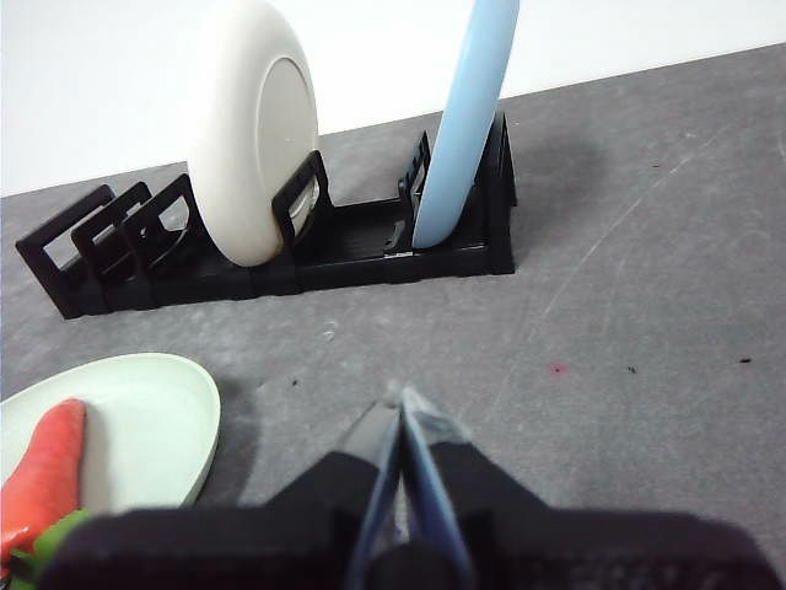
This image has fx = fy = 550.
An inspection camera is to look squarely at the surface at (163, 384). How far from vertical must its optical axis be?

46°

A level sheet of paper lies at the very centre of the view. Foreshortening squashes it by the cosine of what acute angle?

57°

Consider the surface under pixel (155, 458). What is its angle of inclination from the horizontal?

3°

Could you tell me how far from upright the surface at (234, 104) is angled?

3°

